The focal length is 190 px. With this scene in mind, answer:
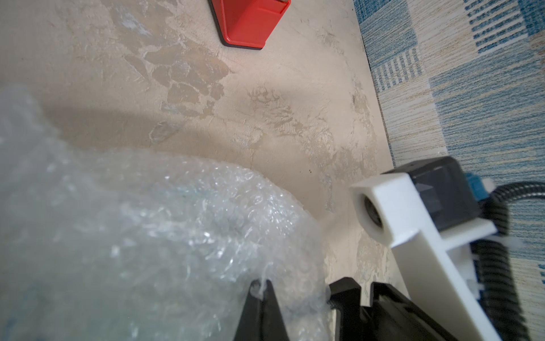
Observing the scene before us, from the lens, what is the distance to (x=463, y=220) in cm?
8.7

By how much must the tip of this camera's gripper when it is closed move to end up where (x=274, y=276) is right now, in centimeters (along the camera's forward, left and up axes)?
(2.7, -0.6, -1.6)

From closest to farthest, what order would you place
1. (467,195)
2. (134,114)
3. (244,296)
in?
(467,195) → (244,296) → (134,114)

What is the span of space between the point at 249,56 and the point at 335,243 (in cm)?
26.4

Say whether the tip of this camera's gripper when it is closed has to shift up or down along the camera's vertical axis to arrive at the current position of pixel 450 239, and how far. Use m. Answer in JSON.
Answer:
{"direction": "up", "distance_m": 0.019}

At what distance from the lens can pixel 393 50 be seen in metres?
0.533

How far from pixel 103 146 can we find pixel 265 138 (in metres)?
0.146

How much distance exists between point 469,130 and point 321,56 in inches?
16.31

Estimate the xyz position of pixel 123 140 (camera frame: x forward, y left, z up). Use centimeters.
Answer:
(14.0, 10.3, 1.7)

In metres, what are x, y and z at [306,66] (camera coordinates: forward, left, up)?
(0.293, -0.066, 0.143)

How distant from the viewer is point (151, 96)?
154mm

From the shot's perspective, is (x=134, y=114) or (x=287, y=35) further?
(x=287, y=35)

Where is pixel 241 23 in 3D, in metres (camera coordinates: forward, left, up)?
(0.182, 0.021, 0.128)

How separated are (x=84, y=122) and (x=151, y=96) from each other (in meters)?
0.047

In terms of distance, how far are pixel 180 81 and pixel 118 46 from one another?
0.046m

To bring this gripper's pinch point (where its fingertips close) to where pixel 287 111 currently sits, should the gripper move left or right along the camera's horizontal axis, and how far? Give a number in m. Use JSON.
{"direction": "right", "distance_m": 0.030}

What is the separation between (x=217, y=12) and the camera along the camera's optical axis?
7.61 inches

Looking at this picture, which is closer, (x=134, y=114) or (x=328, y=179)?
(x=134, y=114)

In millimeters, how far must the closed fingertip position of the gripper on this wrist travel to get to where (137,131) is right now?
133

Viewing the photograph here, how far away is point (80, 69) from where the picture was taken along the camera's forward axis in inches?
5.12

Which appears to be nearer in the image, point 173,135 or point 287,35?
point 173,135

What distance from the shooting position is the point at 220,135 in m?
0.188

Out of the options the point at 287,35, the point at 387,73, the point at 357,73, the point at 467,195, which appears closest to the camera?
the point at 467,195

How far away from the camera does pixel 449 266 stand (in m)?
0.085

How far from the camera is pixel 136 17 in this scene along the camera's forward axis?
0.509 feet

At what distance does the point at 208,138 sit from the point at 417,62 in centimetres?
60.2

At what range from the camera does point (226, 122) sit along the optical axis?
193 millimetres
